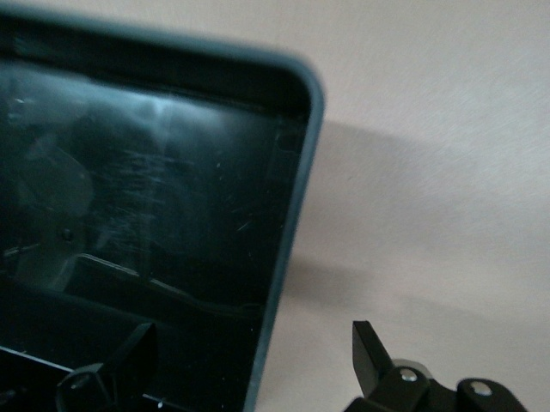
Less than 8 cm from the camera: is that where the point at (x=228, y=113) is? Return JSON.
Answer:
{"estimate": false}
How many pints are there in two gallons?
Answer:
16 pints
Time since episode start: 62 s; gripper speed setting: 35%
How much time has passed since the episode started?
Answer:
62 seconds
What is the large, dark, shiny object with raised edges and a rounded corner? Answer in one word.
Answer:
Tray
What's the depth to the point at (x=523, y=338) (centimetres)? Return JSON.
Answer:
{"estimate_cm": 20}
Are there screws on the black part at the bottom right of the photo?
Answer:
Yes, there are.
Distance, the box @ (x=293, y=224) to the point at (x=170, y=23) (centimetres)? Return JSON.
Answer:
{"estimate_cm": 15}
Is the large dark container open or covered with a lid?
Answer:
Open, with no lid
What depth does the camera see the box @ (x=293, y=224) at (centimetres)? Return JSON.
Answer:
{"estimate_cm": 20}
